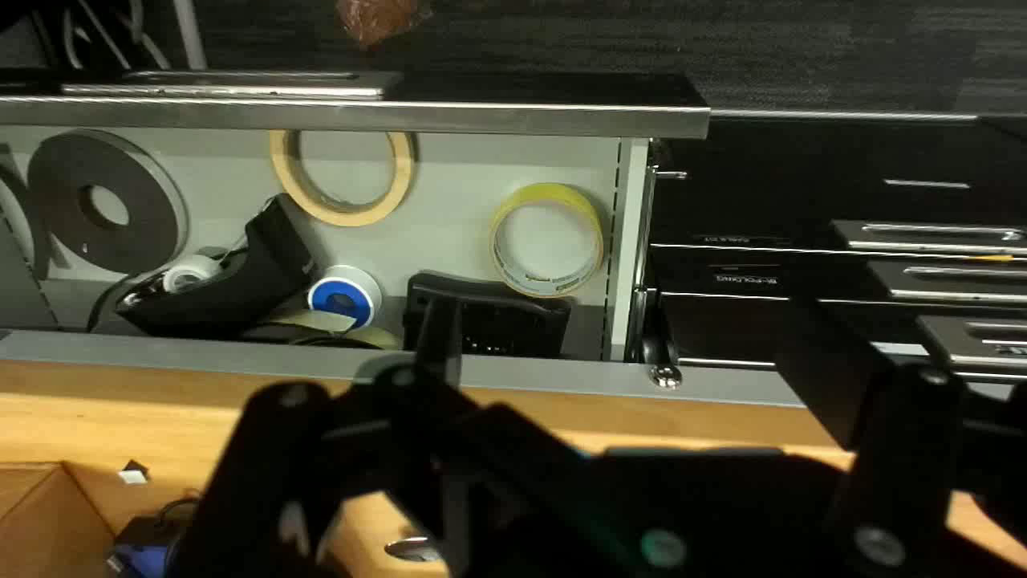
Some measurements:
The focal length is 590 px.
If the arm picks up the blue-and-white spool and sets it down on the yellow roll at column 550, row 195, is its sideways motion in the image leftward?
A. no
B. yes
A
A speaker who always confuses left and right asks for 'the left one' of the blue-and-white spool and the yellow roll in this picture. Which do they actually want, the blue-and-white spool or the yellow roll?
A. the blue-and-white spool
B. the yellow roll
B
Sweeping a ruler's edge top-to-bottom across the picture, which object does it meet first, the yellow roll or the blue-and-white spool?
A. the yellow roll
B. the blue-and-white spool
A
